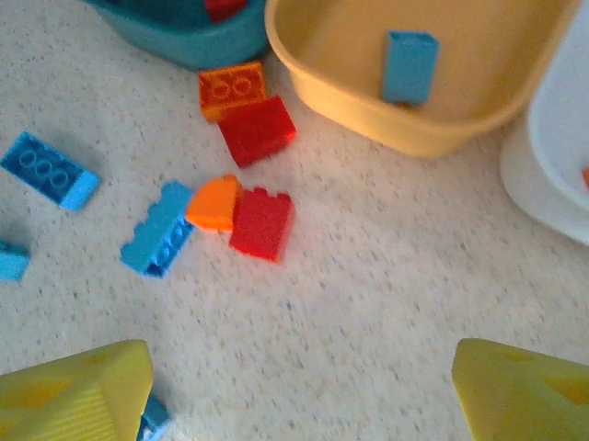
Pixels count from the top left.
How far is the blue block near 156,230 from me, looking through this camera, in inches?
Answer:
9.1 inches
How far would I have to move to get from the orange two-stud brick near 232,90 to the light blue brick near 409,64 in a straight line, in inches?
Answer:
4.9 inches
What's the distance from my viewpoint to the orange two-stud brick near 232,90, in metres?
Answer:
0.261 metres
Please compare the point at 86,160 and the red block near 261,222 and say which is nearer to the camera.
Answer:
the red block near 261,222
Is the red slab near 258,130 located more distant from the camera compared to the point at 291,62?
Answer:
yes
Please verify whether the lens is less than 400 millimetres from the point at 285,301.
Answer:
yes
